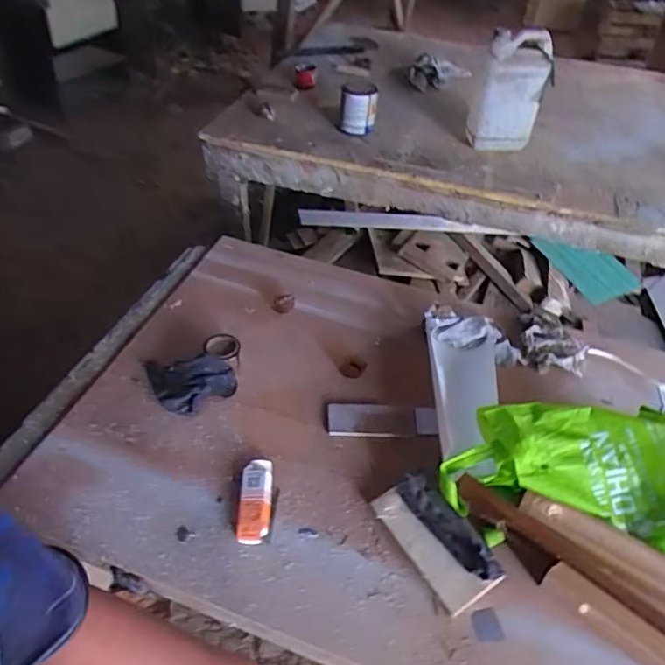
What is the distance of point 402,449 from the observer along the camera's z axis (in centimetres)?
103.6

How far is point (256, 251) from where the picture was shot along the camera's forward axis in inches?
55.11

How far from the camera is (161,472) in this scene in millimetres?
974

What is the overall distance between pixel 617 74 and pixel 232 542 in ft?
6.733

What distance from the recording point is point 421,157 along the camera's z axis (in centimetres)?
163.8

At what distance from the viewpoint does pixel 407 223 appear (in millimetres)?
2100

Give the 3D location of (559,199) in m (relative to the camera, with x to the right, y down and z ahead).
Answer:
(0.612, -0.357, 1.532)

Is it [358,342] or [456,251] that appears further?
[456,251]

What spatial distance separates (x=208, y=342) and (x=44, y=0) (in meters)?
2.065

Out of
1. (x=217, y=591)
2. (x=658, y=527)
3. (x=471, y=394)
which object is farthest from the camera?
(x=471, y=394)

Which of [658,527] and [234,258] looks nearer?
[658,527]

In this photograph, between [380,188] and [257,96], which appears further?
[257,96]

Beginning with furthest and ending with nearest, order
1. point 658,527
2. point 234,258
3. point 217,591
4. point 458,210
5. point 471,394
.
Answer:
point 458,210
point 234,258
point 471,394
point 658,527
point 217,591

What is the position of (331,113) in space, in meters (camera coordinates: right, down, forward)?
(-0.004, -0.651, 1.688)

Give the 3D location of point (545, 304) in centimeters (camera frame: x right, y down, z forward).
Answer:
(80.0, -10.4, 213.4)

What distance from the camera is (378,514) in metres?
0.921

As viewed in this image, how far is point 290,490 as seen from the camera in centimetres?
96.6

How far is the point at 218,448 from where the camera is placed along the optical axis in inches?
39.95

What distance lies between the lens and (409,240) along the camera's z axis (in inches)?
84.46

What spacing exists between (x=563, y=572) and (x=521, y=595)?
0.071 meters

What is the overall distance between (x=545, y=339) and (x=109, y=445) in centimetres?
89.4

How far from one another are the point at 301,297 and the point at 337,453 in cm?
41.1

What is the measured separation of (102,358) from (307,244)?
115.2cm
